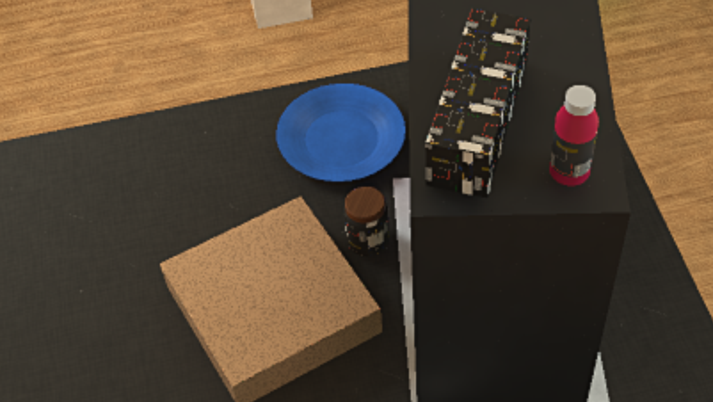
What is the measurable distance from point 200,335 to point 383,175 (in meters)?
0.41

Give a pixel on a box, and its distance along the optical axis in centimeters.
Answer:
(271, 299), 161.8 centimeters

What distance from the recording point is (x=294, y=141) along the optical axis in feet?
6.12

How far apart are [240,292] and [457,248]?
1.598 feet

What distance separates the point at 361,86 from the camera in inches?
75.42

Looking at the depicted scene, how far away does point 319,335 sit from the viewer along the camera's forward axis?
62.12 inches

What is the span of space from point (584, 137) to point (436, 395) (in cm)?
50.8

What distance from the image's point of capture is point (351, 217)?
1.67m

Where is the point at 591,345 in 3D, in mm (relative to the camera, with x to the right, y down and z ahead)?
(295, 182, 1400)

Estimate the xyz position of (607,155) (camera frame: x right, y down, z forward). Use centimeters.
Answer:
(27.4, -5.0, 122.5)

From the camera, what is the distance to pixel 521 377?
4.817 feet

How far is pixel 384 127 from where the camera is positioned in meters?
1.88

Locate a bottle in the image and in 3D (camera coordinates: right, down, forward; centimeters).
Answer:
[575, 137], at (22.2, -6.4, 114.1)

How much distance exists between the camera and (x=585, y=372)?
4.774ft

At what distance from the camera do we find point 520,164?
1.22 meters
